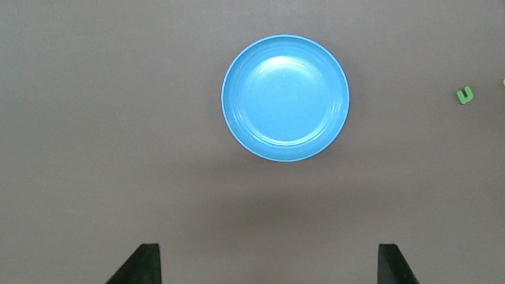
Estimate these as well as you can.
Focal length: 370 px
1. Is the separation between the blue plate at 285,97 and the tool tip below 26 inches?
Yes.
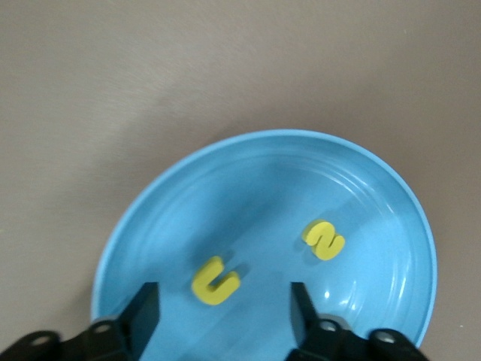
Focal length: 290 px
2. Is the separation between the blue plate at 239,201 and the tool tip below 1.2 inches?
No.
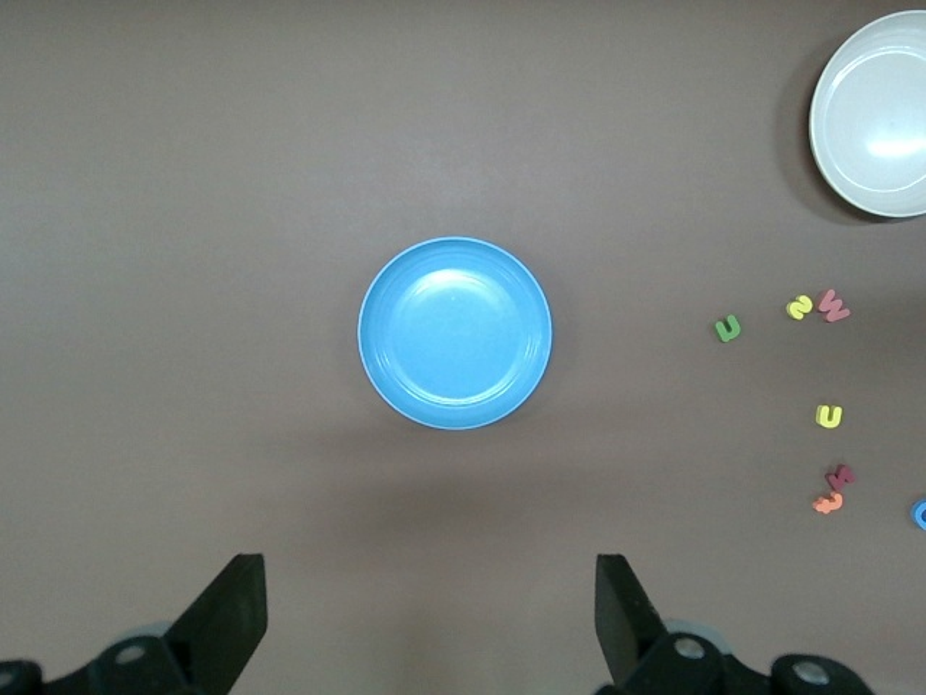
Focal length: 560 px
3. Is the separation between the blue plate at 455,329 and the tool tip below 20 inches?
Yes.
